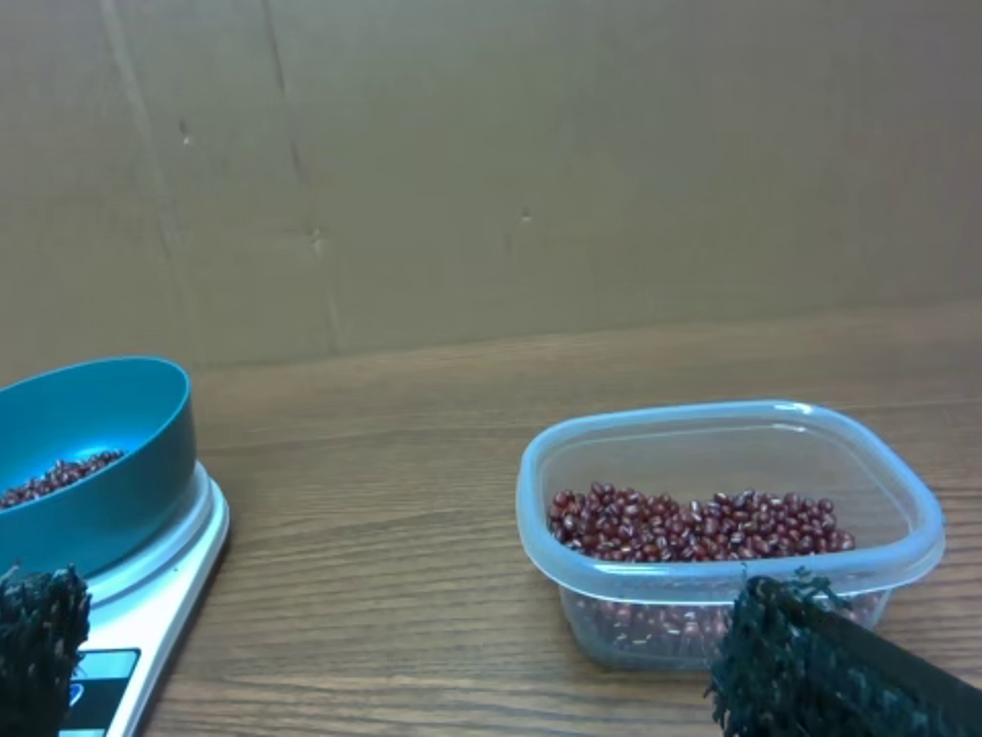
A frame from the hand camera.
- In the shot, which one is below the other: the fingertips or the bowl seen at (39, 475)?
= the fingertips
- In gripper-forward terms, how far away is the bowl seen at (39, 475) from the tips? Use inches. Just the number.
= 11.4
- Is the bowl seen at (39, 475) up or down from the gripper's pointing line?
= down
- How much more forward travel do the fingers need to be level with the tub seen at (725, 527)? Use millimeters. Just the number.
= 190
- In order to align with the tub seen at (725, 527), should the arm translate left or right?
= right
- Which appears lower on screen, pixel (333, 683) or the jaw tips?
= pixel (333, 683)
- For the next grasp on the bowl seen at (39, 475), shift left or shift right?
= left
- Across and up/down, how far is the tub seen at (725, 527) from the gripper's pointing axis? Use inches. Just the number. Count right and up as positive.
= [6.0, -5.3]
